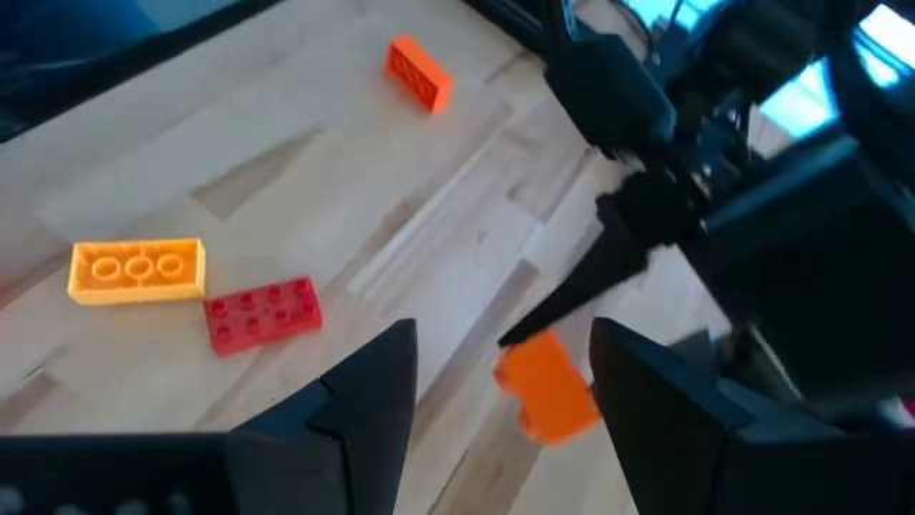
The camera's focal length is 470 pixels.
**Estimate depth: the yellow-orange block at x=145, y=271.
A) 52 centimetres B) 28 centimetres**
B

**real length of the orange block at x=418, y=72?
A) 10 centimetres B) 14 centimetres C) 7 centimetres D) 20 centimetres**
C

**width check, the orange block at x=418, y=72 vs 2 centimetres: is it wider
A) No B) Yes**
B

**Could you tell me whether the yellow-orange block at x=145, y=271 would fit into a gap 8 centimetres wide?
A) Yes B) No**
A

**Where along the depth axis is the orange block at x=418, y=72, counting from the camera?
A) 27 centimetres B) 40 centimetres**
B

